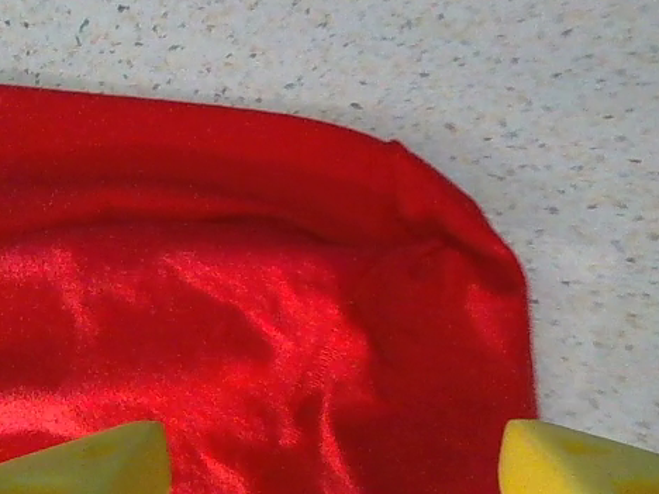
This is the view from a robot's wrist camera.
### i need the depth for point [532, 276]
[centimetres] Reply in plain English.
Point [532, 276] has a depth from the camera of 22.1 centimetres.

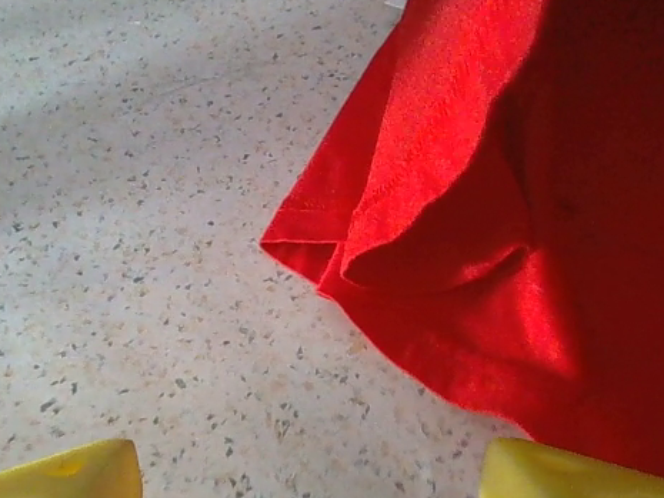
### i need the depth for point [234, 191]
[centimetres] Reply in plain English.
Point [234, 191] has a depth from the camera of 22.5 centimetres.

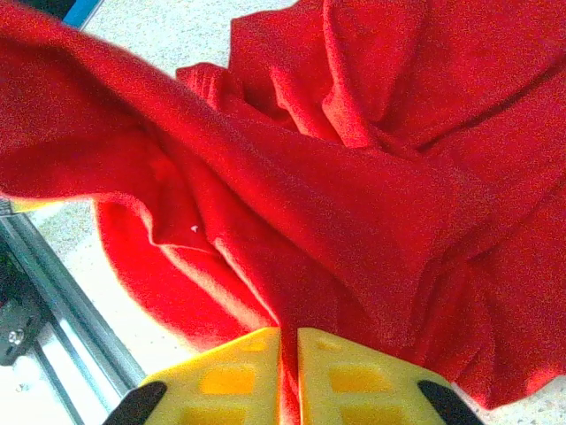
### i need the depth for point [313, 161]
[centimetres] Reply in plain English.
Point [313, 161] has a depth from the camera of 13.2 centimetres.

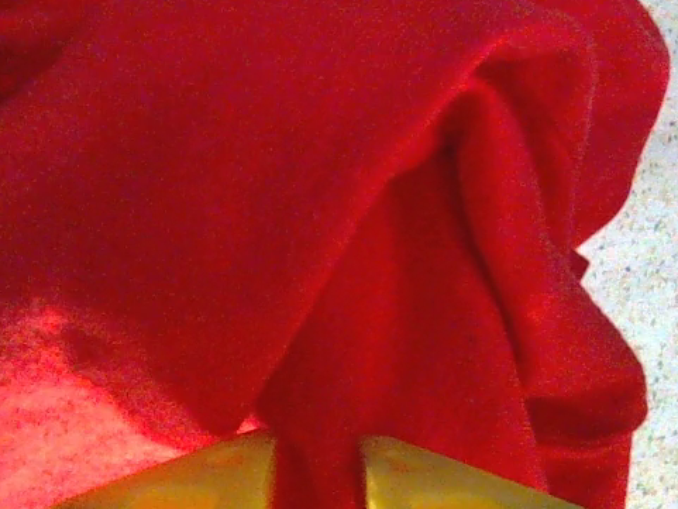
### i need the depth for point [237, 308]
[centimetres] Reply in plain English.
Point [237, 308] has a depth from the camera of 9.0 centimetres.

